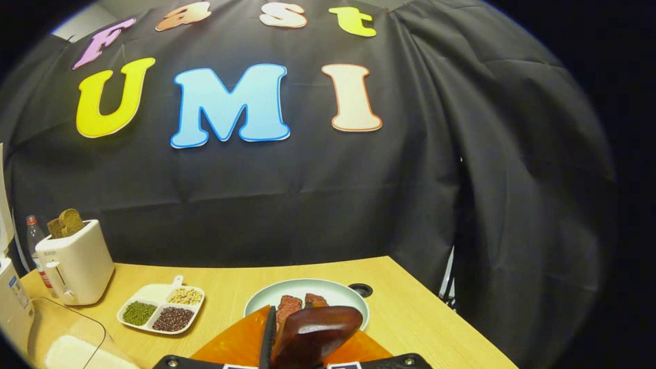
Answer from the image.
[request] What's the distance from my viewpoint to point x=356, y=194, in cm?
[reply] 64.2
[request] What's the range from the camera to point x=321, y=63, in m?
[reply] 0.647
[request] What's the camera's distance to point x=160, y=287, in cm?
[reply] 30.0
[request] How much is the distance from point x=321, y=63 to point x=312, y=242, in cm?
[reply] 65.5
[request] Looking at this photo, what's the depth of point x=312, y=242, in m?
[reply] 0.607
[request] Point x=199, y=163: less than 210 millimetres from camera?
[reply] no
